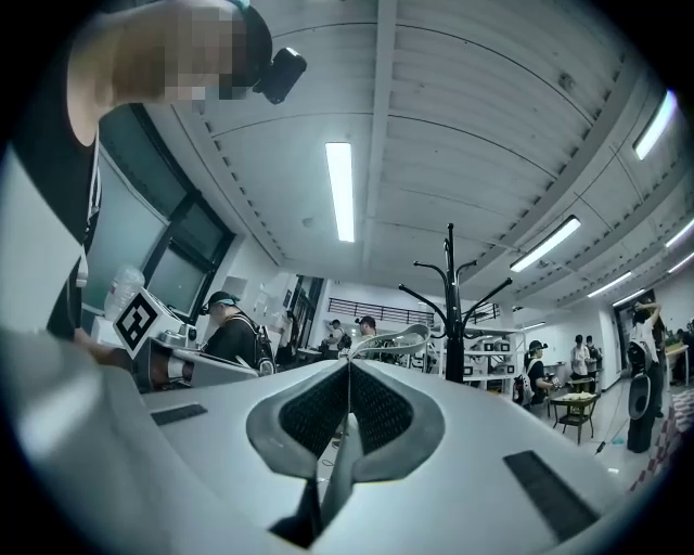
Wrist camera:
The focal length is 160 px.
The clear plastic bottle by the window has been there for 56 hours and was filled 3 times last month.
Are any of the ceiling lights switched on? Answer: Yes, several long ceiling lights are glowing.
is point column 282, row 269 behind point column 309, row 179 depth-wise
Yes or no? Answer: Yes.
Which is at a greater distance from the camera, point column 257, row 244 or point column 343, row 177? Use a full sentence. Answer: In terms of distance to the camera, between point column 257, row 244 and point column 343, row 177 the larger belongs to point column 257, row 244.
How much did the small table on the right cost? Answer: Can't tell from the photo.
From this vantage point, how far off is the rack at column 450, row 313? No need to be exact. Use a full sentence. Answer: In camera coordinates, the rack at column 450, row 313 has a depth of 0.5 meters.
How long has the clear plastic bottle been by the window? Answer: It has been there for 56 hours.
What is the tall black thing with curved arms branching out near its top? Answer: A coat stand.
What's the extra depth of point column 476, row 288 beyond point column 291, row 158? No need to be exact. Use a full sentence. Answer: Relative to the camera, point column 476, row 288 is deeper than point column 291, row 158 by 1.7 meters.
